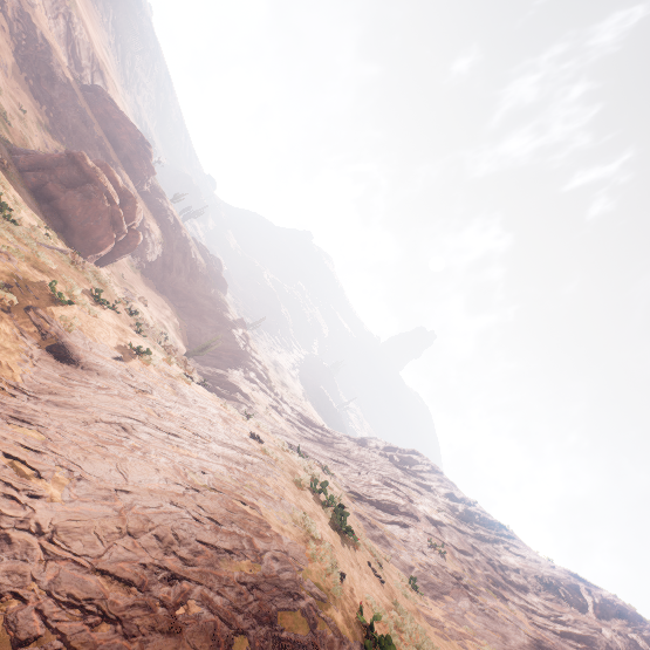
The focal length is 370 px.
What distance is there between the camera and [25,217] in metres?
17.8

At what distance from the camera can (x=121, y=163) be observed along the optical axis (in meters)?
49.5

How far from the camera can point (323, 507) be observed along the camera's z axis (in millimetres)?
10360

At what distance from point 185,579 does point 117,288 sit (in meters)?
33.6

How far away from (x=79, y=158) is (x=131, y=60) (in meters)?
70.5

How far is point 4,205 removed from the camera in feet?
42.2

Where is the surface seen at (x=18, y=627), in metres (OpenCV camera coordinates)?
(-2.70, 2.66, 3.21)

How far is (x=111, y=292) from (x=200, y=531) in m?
15.4

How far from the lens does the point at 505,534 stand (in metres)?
37.8

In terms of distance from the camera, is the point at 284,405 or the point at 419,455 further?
the point at 419,455

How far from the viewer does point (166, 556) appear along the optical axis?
15.6ft

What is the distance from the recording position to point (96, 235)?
25318mm

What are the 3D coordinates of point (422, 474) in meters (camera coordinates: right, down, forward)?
(12.50, 19.45, 48.24)

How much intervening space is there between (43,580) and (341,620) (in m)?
4.23

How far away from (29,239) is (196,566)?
42.8 ft

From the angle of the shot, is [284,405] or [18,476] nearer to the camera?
[18,476]

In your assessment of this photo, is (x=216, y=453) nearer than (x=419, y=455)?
Yes

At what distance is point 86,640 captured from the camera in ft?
11.4

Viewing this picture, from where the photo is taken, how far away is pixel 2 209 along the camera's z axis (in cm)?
1289

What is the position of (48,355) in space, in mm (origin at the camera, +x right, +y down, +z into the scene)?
(-6811, 762, 9123)

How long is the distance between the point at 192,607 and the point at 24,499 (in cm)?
235

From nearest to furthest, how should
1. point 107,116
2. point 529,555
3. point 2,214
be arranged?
point 2,214
point 529,555
point 107,116

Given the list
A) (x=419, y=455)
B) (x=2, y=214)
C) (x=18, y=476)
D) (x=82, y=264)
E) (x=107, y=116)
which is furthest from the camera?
(x=419, y=455)
